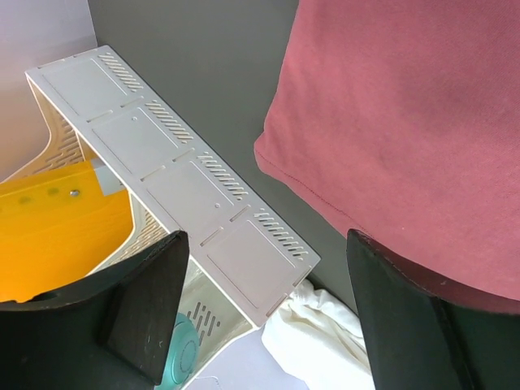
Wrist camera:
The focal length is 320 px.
The approach depth from the fingertips to the pink cloth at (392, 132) is about 6.1 centimetres.
The horizontal offset in the image from the tool tip to the pink cloth is 7.1 centimetres to the right.
